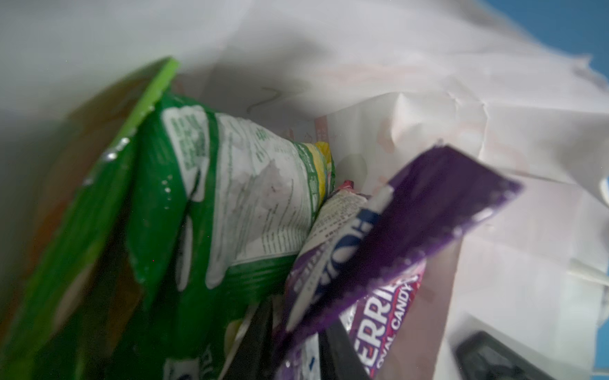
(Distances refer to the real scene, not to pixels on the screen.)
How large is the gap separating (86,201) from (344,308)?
2.86 inches

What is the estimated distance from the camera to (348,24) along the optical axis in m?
0.067

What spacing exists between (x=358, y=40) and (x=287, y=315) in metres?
0.083

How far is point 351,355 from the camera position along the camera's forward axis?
68 millimetres

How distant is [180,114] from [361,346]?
0.110m

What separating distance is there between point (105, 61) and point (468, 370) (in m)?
0.168

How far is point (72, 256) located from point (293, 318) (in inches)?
2.47

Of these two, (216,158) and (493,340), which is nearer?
(216,158)

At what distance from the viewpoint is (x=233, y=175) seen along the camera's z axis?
0.072 metres

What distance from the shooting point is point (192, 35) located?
6.3 centimetres

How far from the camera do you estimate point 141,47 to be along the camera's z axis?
6.0 cm

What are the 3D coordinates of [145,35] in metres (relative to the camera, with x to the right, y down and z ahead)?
(-0.042, -0.038, 0.058)

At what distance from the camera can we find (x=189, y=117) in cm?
6.5

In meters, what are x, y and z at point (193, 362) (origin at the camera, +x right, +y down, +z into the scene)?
(-0.036, 0.052, 0.076)

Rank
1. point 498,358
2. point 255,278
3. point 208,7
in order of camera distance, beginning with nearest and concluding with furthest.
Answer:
point 208,7 → point 255,278 → point 498,358

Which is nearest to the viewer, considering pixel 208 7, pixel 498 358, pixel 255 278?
pixel 208 7

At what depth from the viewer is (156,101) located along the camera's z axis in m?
0.061

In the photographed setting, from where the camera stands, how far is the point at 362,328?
0.340 ft

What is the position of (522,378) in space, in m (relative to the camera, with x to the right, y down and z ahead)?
(0.088, 0.071, 0.100)

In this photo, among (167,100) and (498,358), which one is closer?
(167,100)

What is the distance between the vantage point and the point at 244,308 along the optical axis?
0.081 metres

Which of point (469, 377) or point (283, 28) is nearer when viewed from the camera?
point (283, 28)
